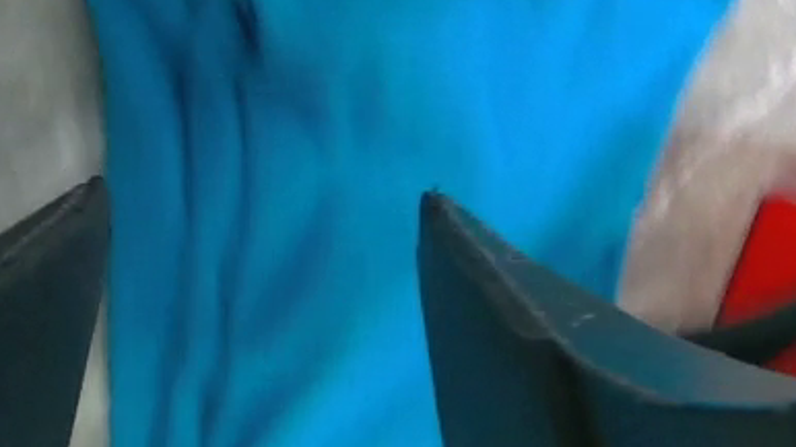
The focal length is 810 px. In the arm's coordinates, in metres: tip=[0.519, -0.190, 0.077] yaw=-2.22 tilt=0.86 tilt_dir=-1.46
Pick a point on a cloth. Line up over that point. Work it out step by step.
Cloth: at (304, 75)
Where the gripper would land: (131, 133)
Offset right in the picture ≈ 0.042 m
Offset up in the picture ≈ 0.009 m
Picture right, in the arm's axes = (cos(yaw), sin(yaw)) = (cos(-2.22), sin(-2.22)) = (-0.605, -0.797)
Picture up, in the arm's axes = (-sin(yaw), cos(yaw)) = (0.797, -0.605)
Move = offset right · picture right + offset up · picture up = 0.042 · (-0.605, -0.797) + 0.009 · (0.797, -0.605) = (-0.018, -0.039) m
New position = tip + move = (0.519, -0.190) + (-0.018, -0.039) = (0.501, -0.229) m
Length of the move = √((-0.018)² + (-0.039)²) = 0.043 m
Lined up to begin with (within 0.02 m)? 0.043 ≥ 0.02, so no
